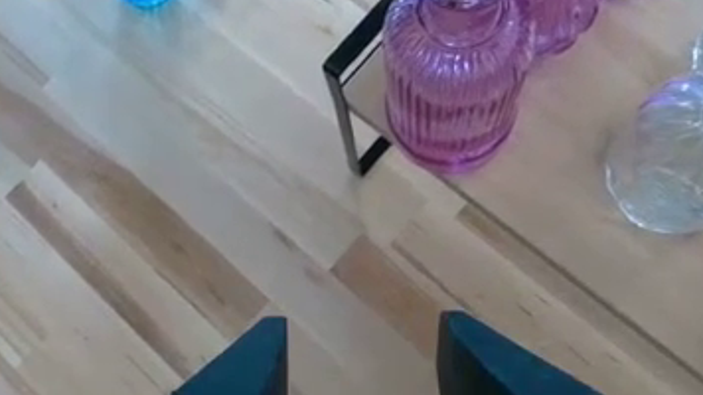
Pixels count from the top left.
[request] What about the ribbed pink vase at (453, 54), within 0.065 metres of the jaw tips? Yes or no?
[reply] no
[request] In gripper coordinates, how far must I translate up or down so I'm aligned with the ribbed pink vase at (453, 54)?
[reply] up by 0.034 metres
